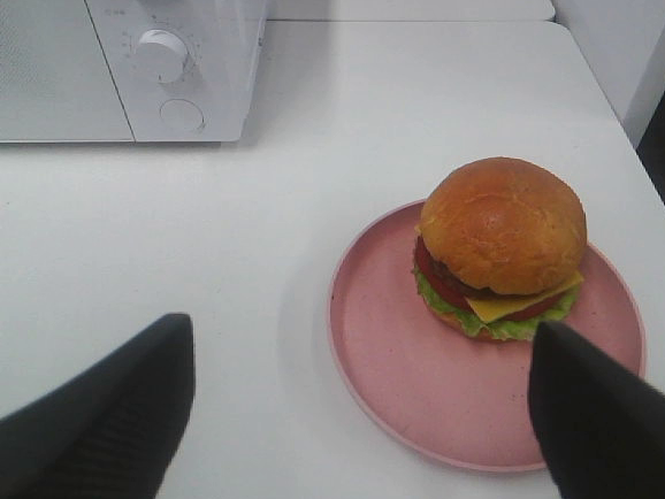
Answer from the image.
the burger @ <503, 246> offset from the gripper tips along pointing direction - 207 millimetres
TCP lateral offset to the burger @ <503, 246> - right 84 millimetres
